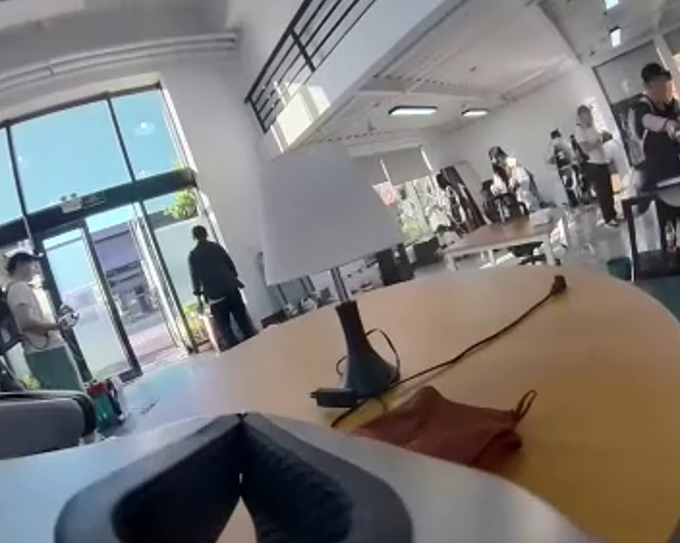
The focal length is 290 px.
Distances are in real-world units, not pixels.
- For the log: distance between pixel [505, 344] and pixel [213, 180]?
- Around 4.05 m
- Estimate, in the real 3D scene, the distance from pixel [294, 87] to pixel [120, 43].
- Around 2.58 m
- If you measured from the camera, would pixel [379, 335] or pixel [294, 87] be closer?
- Pixel [379, 335]
